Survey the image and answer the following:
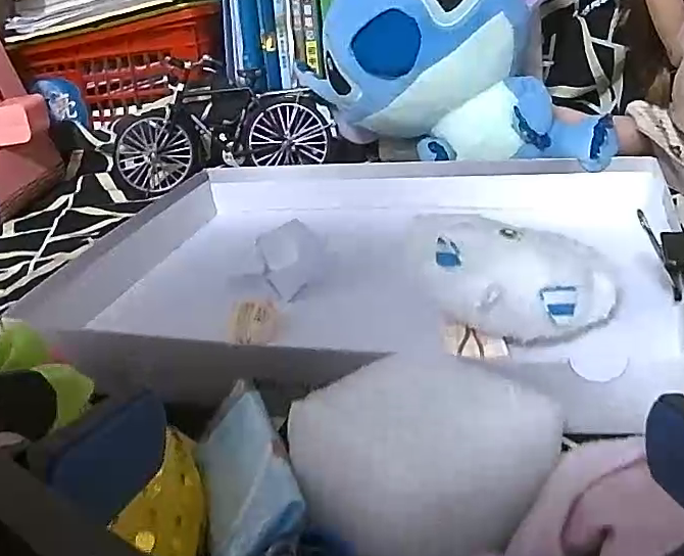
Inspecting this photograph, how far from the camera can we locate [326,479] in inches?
8.41

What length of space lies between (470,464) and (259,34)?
1.583 ft

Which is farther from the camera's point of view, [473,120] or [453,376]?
[473,120]

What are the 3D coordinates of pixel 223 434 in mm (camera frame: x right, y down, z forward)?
(-42, 55, 261)

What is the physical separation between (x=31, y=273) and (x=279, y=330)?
0.201 meters

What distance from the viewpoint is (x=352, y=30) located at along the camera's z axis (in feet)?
1.487

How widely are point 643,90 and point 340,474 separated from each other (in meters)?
0.397

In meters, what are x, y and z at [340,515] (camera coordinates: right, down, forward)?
(-0.001, 0.067, 0.209)

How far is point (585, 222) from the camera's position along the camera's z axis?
417 mm

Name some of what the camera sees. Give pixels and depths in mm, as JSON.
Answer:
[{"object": "white box", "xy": [137, 264], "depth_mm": 436}]

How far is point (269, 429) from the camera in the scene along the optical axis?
24.5 centimetres

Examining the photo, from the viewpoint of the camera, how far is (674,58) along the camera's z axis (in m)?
0.436

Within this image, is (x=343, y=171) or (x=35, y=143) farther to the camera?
(x=35, y=143)

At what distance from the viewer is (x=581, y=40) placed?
20.11 inches

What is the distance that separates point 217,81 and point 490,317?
1.242ft

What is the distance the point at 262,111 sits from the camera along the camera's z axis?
1.885ft

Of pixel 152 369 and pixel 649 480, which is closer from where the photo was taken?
pixel 649 480

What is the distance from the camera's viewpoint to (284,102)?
0.570m
